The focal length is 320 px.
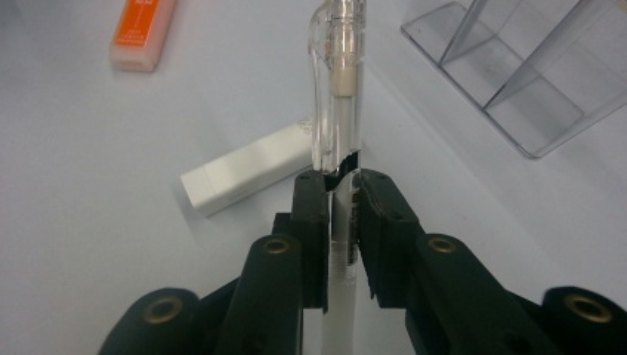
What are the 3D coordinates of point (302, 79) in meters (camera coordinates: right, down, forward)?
(-0.007, -0.062, 0.204)

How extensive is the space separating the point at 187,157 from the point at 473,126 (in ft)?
0.562

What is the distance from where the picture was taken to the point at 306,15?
22.7 cm

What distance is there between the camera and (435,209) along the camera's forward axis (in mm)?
174

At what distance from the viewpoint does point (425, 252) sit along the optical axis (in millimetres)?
67

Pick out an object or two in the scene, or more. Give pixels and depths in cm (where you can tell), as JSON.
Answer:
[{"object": "white eraser", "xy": [247, 173], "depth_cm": 15.5}, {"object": "clear plastic pen", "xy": [336, 95]}]

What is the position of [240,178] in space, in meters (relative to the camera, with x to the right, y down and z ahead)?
(-0.035, 0.001, 0.154)

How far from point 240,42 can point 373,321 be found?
0.615ft

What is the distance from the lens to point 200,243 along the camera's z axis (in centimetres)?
16.1

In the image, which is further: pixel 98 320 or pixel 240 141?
pixel 240 141

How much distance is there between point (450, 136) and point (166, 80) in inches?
6.99

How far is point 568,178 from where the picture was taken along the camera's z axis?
0.610 feet

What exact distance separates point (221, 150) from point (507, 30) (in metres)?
0.190

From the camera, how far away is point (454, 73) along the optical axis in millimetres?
208

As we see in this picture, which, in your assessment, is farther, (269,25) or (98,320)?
(269,25)

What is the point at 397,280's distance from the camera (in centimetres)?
7.5

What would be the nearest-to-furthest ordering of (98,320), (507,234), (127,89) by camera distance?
(98,320)
(507,234)
(127,89)

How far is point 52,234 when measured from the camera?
159 mm
